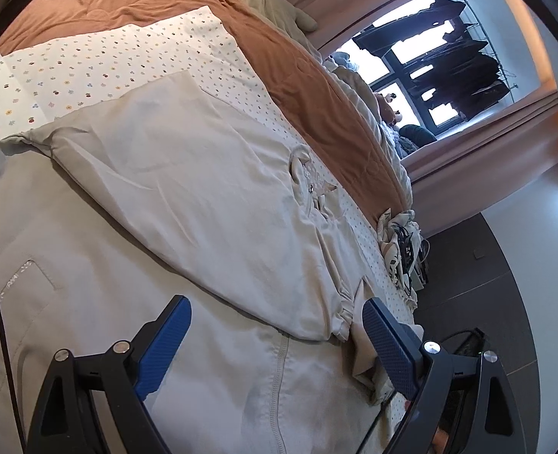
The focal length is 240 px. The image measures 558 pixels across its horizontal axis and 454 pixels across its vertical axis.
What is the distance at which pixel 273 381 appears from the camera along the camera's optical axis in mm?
198

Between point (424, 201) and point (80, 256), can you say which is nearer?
point (80, 256)

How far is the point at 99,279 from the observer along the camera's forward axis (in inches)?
4.87

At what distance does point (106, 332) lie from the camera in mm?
111

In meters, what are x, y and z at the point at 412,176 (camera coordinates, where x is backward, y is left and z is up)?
(-1.334, -0.881, 0.339)

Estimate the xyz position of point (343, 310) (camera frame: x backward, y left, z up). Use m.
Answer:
(-0.323, -0.096, -0.124)

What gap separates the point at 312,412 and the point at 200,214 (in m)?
0.260

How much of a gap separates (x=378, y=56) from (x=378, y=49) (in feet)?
0.203

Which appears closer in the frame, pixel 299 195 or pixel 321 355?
pixel 321 355

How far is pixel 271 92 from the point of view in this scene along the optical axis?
51.9 centimetres

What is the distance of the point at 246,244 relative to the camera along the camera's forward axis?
0.257m

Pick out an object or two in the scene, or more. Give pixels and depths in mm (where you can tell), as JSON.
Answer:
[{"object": "window", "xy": [422, 71]}, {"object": "cream sheet", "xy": [85, 67]}, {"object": "rust-orange blanket", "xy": [296, 90], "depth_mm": 539}, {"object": "crumpled printed cloth", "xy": [399, 243], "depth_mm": 700}]

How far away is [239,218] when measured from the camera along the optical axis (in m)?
0.268

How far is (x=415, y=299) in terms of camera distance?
76.7 centimetres

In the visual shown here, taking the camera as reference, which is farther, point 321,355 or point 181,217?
point 321,355

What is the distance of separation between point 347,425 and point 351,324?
0.534 ft

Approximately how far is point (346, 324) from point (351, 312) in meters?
0.024

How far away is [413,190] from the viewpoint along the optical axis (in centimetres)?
139.1
